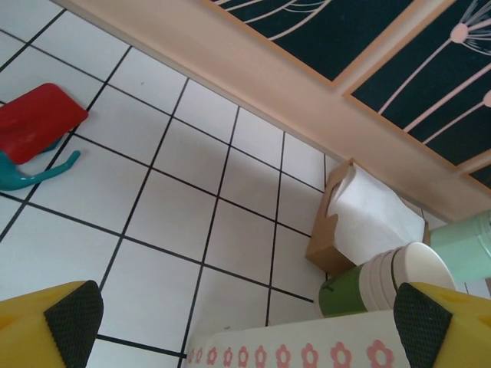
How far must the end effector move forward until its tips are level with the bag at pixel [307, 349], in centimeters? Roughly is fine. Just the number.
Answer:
5
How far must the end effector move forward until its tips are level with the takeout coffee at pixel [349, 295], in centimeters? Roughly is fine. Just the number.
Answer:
20
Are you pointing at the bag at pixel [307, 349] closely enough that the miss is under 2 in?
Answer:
no
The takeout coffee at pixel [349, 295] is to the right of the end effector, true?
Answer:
yes
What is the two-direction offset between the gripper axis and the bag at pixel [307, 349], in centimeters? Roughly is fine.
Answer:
right 4, down 9
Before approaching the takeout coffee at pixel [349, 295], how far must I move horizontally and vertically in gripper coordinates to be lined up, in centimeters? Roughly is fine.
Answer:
right 13, down 21
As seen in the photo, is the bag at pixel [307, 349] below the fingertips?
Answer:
yes
